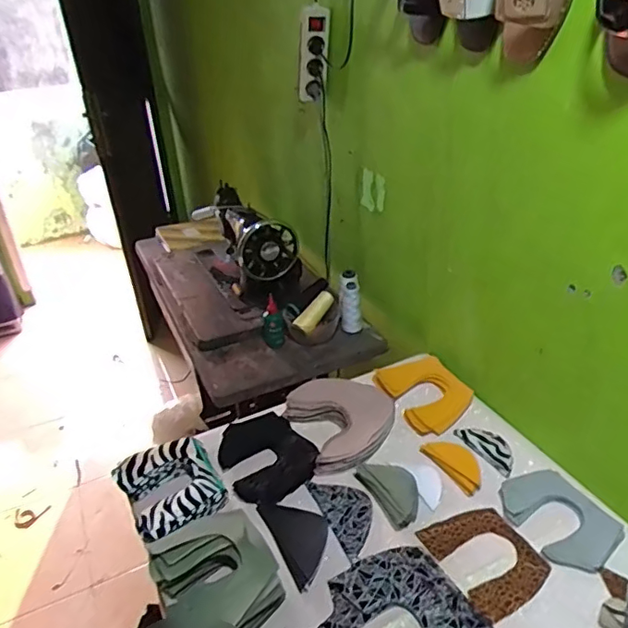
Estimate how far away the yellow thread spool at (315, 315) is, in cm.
118.5
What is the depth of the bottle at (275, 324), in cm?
115.7
